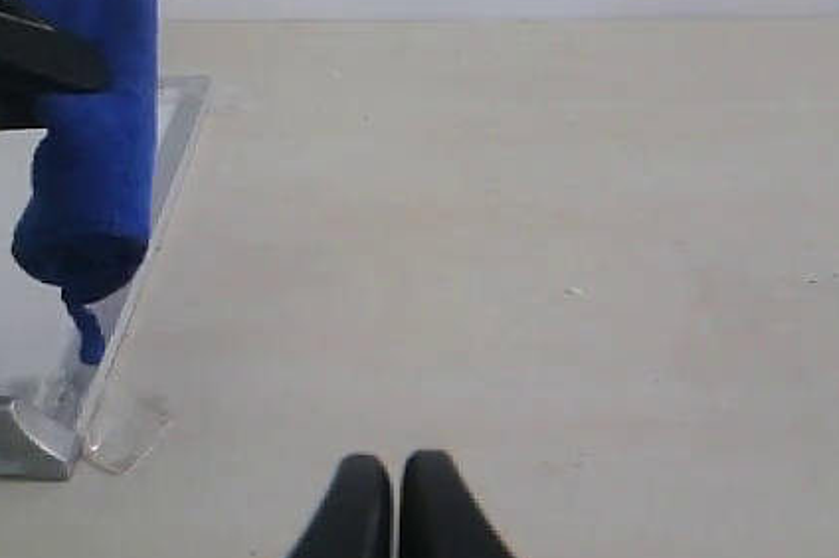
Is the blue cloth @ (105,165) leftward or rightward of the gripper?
Left
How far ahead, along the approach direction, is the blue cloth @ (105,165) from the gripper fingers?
8.1 inches
